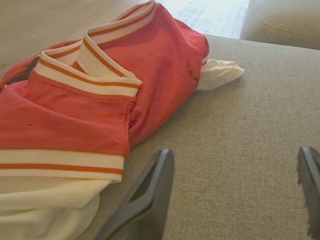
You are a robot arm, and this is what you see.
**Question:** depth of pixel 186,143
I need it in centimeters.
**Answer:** approx. 26.4 centimeters

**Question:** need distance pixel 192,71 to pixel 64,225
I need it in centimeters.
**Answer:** approx. 15.6 centimeters

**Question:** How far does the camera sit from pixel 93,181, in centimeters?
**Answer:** approx. 21.2 centimeters

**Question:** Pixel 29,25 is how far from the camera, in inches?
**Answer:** approx. 58.2 inches

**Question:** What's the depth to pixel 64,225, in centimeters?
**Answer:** approx. 20.4 centimeters

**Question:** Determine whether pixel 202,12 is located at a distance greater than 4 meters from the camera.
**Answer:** no

